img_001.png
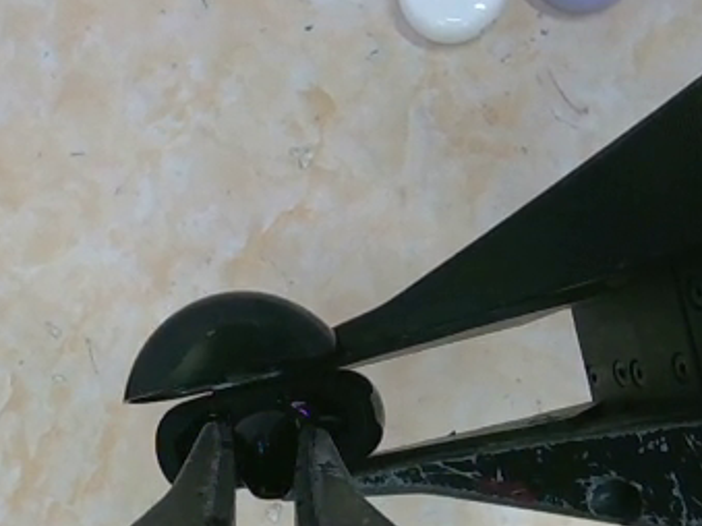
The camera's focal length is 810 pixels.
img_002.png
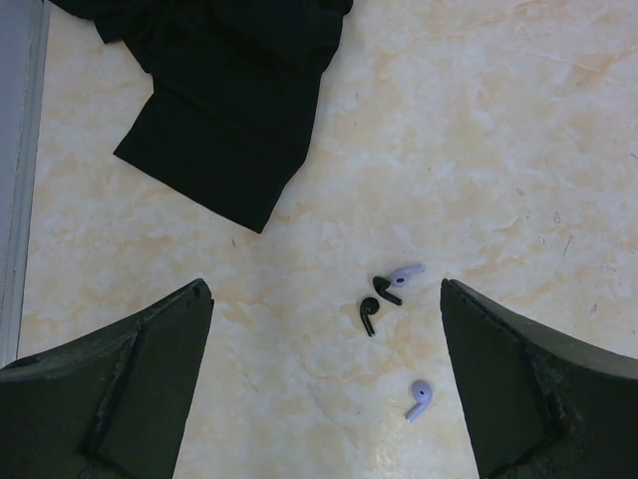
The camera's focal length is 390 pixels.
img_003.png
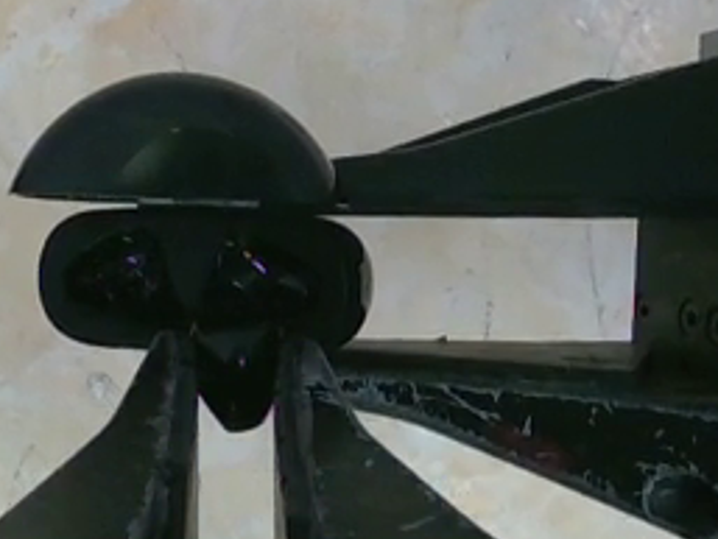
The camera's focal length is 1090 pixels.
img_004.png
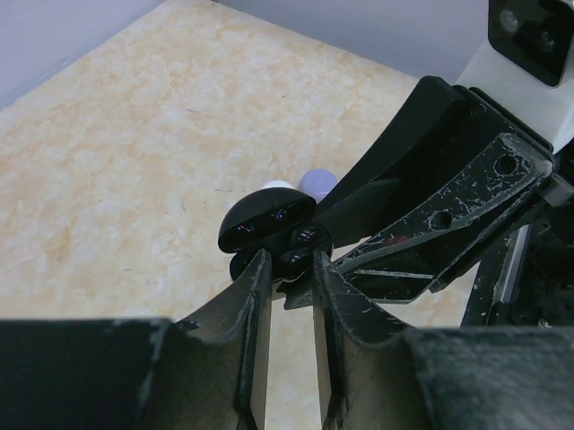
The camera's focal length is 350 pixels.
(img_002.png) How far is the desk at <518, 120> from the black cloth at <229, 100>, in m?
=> Roughly 0.273 m.
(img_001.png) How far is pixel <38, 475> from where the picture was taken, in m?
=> 0.396 m.
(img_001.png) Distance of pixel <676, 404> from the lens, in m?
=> It's about 0.163 m away.
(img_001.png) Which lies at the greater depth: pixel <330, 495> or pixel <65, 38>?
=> I think pixel <65, 38>.
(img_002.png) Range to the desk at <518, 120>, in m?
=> It's 0.361 m away.
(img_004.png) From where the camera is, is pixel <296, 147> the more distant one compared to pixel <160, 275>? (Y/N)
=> Y
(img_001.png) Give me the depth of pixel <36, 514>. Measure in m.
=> I'd say 0.394 m.
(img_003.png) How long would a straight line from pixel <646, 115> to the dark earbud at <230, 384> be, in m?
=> I'd say 0.063 m.
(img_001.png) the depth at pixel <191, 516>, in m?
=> Roughly 0.097 m from the viewpoint.
